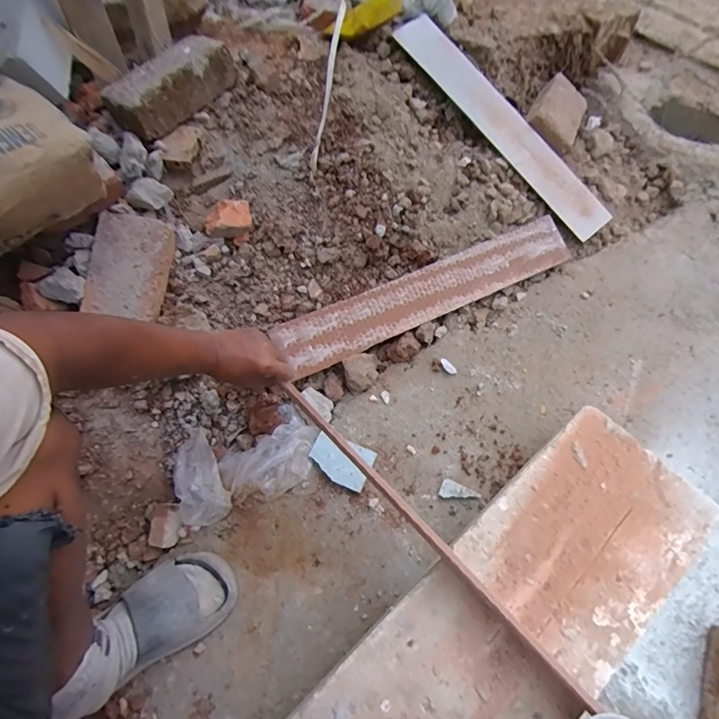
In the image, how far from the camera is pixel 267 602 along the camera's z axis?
593mm

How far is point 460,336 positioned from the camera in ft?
2.578

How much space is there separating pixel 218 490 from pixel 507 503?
1.370 feet

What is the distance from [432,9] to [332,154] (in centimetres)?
51.1

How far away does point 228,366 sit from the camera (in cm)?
53.7

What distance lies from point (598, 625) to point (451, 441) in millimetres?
298

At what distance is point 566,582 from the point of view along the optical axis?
491 mm

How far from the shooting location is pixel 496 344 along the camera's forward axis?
0.773 metres

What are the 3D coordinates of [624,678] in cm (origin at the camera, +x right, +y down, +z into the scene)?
(33.3, 40.1, 52.4)

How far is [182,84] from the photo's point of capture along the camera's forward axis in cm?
69.0

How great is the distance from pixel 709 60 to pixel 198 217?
1.354 metres

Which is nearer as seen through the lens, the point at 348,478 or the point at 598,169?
the point at 348,478

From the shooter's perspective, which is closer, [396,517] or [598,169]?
[396,517]

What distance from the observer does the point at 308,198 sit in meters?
0.789

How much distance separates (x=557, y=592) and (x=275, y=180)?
0.774 meters

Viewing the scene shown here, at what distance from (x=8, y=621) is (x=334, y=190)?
2.433ft

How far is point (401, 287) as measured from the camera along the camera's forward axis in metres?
0.769

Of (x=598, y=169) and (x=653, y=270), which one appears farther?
(x=598, y=169)

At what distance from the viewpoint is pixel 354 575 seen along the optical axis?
60.3 centimetres

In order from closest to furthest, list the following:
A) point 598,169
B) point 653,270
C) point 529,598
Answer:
point 529,598
point 653,270
point 598,169

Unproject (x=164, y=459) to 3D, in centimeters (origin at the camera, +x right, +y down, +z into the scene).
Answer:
(-31.6, 16.2, 67.7)

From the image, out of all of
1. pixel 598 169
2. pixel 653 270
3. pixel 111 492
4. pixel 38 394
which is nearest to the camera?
pixel 38 394

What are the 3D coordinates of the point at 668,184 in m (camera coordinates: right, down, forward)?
(0.708, -0.401, 0.955)
